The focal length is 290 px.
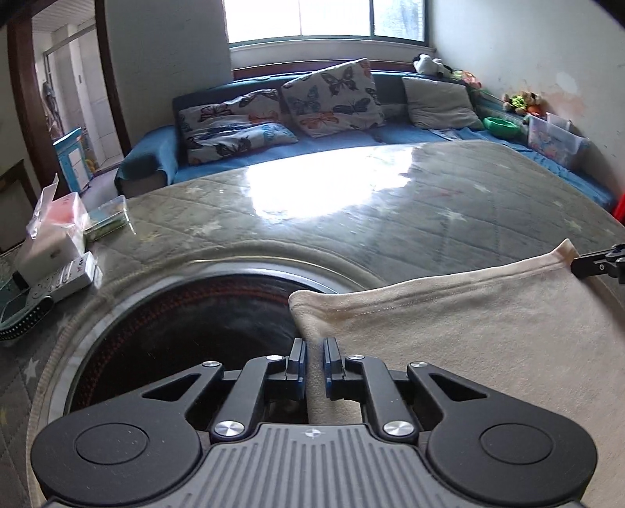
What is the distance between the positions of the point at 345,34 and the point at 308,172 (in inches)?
108.78

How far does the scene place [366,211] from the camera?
0.925ft

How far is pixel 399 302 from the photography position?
17.5cm

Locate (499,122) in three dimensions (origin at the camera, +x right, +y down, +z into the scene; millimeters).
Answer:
(1378, -1132, 1602)

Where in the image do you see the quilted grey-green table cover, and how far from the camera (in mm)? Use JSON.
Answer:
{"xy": [430, 211], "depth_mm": 279}

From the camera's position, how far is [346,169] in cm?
36.5

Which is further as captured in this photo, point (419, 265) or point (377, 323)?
point (419, 265)

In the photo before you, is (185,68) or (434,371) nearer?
(434,371)

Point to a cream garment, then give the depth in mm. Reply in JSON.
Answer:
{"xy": [469, 336], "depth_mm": 151}

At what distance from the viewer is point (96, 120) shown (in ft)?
9.185

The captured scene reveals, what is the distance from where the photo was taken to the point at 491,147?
456 millimetres

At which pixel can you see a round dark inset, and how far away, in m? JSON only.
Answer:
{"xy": [188, 324], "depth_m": 0.191}

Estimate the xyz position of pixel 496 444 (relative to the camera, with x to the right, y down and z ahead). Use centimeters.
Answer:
(4.1, 3.8, 4.6)

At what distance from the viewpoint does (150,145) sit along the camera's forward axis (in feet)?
3.559

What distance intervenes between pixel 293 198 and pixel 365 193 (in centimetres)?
8.0

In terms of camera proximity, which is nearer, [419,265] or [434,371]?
[434,371]

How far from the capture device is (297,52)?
197.0 centimetres

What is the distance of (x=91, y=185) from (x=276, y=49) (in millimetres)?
2450

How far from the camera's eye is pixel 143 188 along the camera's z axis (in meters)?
1.001

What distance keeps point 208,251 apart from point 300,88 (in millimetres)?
1693
